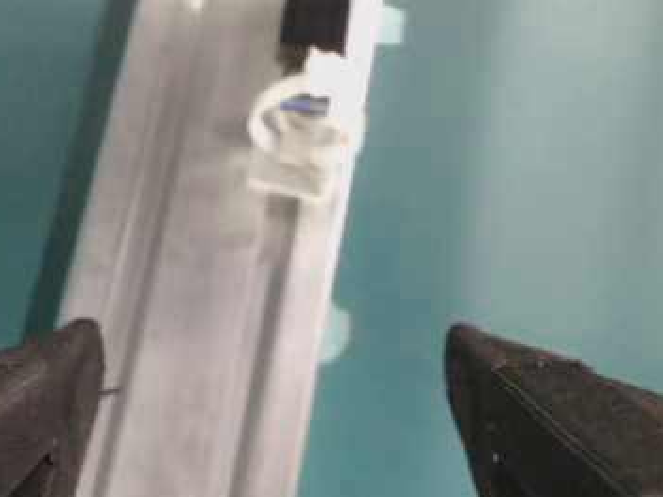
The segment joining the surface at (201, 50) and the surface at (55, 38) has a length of 42 millimetres.
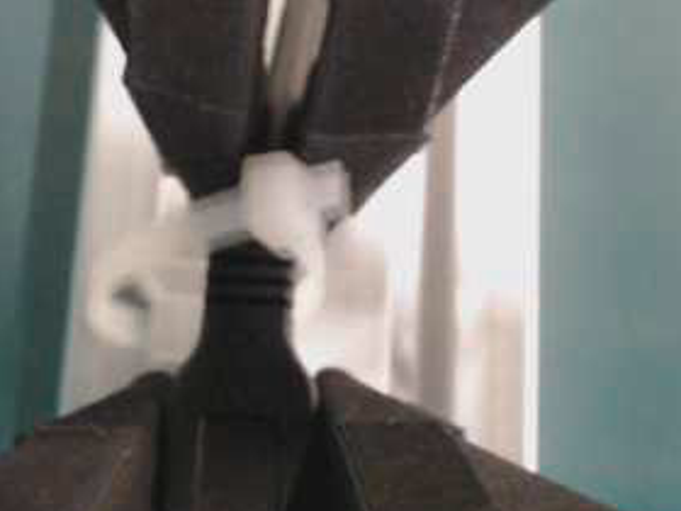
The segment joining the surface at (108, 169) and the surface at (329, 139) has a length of 67 millimetres.
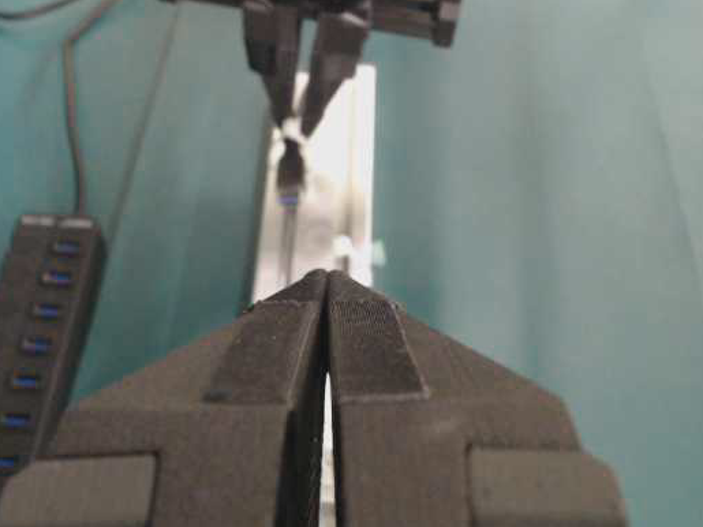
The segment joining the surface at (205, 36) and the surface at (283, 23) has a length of 239 millimetres.
